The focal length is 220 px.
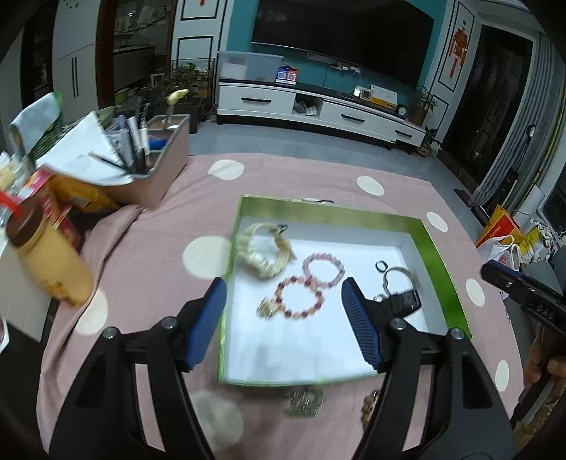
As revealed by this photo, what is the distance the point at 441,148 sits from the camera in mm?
2201

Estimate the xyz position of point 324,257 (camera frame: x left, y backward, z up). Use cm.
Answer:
(-5.9, -30.0, -4.6)

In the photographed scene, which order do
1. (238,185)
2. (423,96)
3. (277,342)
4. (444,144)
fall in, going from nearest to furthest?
(277,342), (238,185), (423,96), (444,144)

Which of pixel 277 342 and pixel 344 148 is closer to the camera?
pixel 277 342

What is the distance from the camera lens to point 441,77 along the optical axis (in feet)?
4.941

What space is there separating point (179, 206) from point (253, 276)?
6.74 inches

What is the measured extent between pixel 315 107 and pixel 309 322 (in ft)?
5.993

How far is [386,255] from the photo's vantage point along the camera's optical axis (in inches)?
12.78

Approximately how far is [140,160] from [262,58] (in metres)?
1.487

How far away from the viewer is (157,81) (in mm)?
2424

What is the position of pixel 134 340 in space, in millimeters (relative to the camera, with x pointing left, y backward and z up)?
(58, -61, -46)

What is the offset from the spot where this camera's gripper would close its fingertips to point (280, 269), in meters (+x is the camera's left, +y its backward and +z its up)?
(0.002, -0.130, -0.021)

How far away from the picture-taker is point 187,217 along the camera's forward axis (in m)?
0.312

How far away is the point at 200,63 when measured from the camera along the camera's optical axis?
1.397m

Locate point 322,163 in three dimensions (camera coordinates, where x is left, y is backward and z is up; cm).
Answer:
(-9.2, -48.7, 14.1)

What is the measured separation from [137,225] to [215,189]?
0.149m

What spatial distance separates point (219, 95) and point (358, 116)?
1176mm

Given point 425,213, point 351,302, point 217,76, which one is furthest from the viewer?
point 217,76

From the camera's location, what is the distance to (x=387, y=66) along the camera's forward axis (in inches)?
58.46

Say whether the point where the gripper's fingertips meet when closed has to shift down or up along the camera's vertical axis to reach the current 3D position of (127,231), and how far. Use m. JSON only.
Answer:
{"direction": "up", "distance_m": 0.024}

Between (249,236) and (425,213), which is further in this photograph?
(425,213)

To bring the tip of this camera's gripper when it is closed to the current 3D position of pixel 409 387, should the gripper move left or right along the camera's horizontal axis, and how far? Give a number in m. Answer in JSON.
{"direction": "right", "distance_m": 0.037}

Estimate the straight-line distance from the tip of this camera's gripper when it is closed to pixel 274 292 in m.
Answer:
0.131

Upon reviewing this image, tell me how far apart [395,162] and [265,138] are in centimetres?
119.0

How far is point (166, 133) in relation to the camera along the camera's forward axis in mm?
322

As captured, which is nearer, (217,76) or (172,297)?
(172,297)

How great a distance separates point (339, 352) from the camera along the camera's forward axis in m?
0.209
